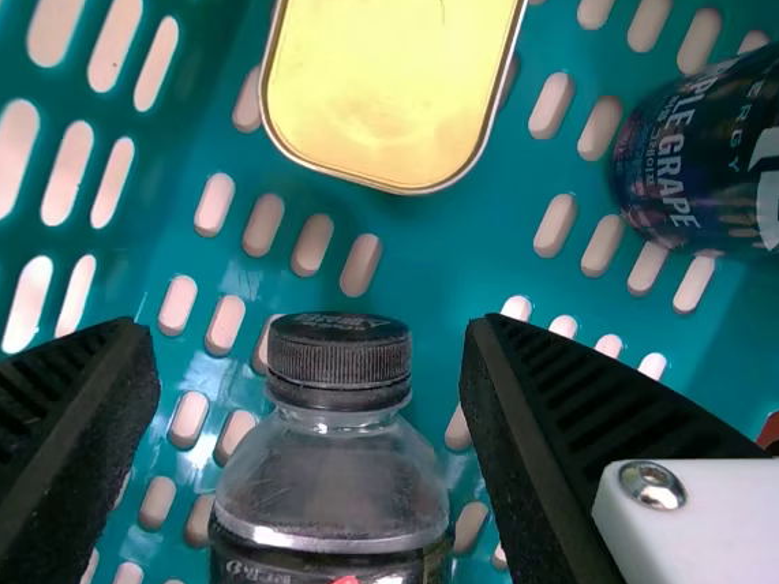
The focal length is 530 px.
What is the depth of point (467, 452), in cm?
19.1
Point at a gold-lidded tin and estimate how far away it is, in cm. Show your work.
Location: (388, 56)
Endpoints: (271, 33), (501, 87)
Span in pixels = √((501 - 271)² + (87 - 33)²) = 236 px
True span ≈ 5.6 cm
Depth = focal length × true span / span in pixels = 530 × 5.6 / 236 = 12.6 cm
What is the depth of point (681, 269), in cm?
18.2
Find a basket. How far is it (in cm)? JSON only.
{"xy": [98, 179], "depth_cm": 13.7}
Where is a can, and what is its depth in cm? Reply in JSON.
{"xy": [696, 168], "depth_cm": 13.0}
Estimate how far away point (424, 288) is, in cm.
18.4
